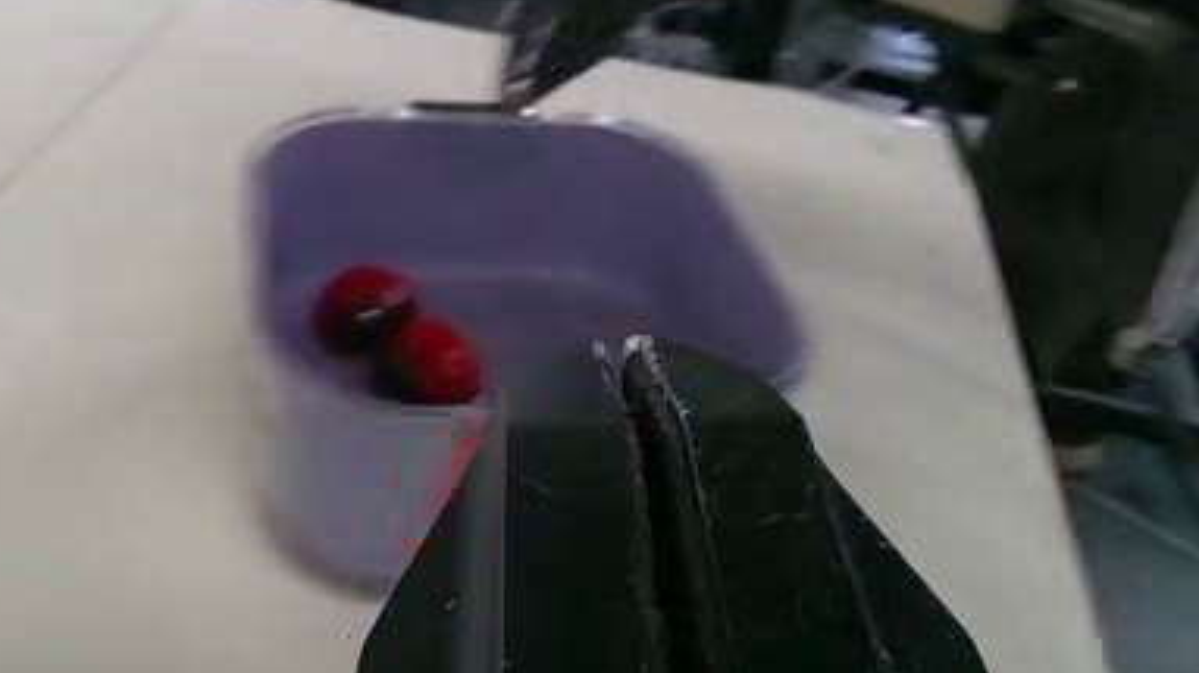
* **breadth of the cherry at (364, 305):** 3.0 cm
